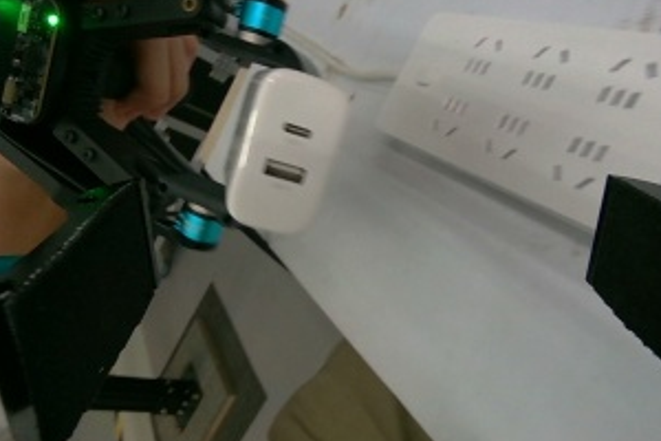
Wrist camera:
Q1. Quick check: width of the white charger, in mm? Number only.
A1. 29

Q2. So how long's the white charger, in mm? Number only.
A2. 46

